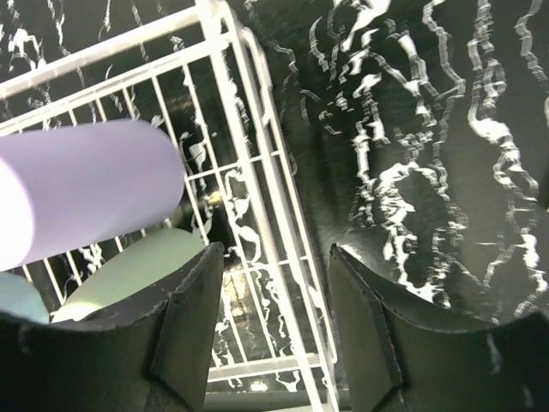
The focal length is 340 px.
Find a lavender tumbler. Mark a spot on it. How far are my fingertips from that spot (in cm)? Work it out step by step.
Where the fingertips would meet: at (273, 253), depth ≈ 14.9 cm
Lavender tumbler: at (82, 184), depth ≈ 18.2 cm
Forward = object depth − fingertip depth = 18.2 − 14.9 = 3.3 cm
Right of the fingertips ≈ -10.5 cm
Down from the fingertips ≈ -3.3 cm
Total distance = √(forward² + right² + down²) = √(3.3² + (-10.5)² + (-3.3)²) = 11.5 cm
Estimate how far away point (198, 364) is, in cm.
10.6
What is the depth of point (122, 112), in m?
0.31
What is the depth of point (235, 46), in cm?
27.2
